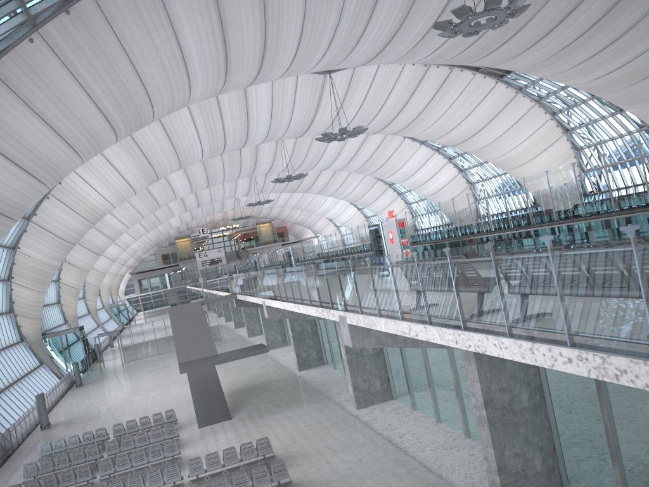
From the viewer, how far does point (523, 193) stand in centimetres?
1531

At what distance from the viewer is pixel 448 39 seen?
32.3m

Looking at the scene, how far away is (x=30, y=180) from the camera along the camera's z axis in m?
25.1

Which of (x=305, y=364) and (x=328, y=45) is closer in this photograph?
(x=328, y=45)

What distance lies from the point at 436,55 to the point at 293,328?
18859 millimetres

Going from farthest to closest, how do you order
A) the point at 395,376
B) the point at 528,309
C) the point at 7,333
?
the point at 7,333 > the point at 395,376 > the point at 528,309

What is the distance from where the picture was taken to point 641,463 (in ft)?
34.6

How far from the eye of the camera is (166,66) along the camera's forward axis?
25138mm

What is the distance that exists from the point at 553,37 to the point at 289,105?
19.7m

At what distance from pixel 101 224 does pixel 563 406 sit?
53.8 metres

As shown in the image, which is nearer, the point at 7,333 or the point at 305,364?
the point at 305,364

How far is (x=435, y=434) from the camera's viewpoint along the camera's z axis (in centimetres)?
1785

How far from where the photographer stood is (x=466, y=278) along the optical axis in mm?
6768

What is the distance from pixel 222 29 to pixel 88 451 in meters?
18.2

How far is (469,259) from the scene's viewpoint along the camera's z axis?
6600 mm

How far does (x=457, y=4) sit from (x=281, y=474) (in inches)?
962

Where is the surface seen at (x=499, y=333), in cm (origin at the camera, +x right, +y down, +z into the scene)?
(196, 101, 631)

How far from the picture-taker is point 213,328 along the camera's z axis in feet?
163

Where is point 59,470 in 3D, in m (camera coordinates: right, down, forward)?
(-10.26, 8.79, 21.74)

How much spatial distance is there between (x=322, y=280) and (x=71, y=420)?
24.1 meters

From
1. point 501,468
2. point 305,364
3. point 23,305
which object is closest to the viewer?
point 501,468

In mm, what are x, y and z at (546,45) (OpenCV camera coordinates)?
(13385, -11930, 33964)

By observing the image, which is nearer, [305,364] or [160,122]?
[305,364]
